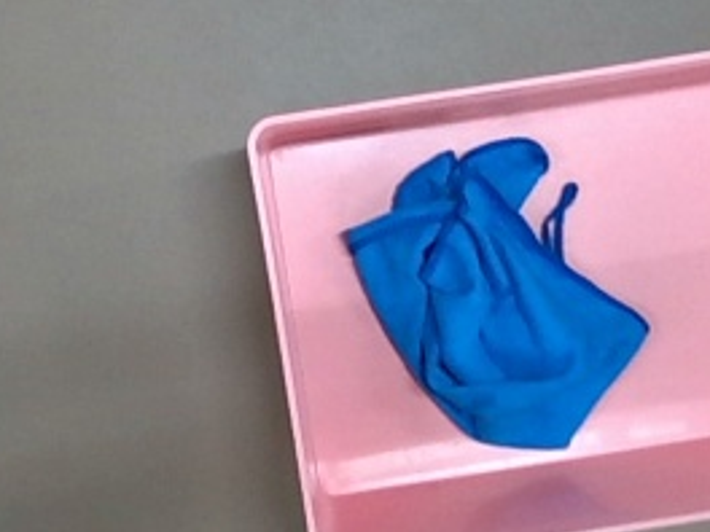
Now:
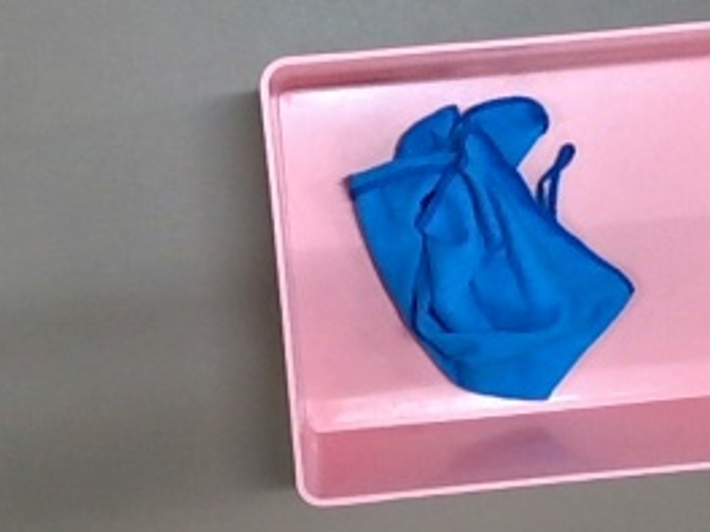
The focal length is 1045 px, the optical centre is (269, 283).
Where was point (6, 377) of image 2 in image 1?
[6, 458]
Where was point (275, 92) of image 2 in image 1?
[264, 150]
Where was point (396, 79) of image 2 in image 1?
[389, 128]
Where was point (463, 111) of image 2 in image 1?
[460, 156]
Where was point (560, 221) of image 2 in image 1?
[568, 263]
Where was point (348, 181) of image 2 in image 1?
[346, 235]
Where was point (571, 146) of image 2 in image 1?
[574, 185]
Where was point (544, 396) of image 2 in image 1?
[564, 444]
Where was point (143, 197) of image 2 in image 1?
[136, 264]
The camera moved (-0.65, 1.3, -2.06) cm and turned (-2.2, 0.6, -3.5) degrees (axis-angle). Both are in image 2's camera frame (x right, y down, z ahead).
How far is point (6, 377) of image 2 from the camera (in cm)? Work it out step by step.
In image 1: (6, 458)
Lens distortion: small
Without the rotation = (6, 458) rotated by (2.2, -0.6, 3.5) degrees = (-13, 401)
Shift in y = 401 - 377 = 24 px
Pixels from centre = 401 - 283 = 118 px
Depth = (focal length * move down - pixels from centre * move ahead) / shift = (1045 * 1.3 - 118 * (-2.06)) / 24 = (1358.5 - (-243.08)) / 24 = 1601.58 / 24 = 66.7 cm
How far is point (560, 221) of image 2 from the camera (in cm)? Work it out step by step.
In image 1: (568, 263)
Lens distortion: small
Without the rotation = (568, 263) rotated by (2.2, -0.6, 3.5) degrees = (558, 241)
Shift in y = 241 - 221 = 20 px
Pixels from centre = 241 - 283 = -42 px
Depth = (focal length * move down - pixels from centre * move ahead) / shift = (1045 * 1.3 - (-42) * (-2.06)) / 20 = (1358.5 - 86.52) / 20 = 1271.98 / 20 = 63.6 cm
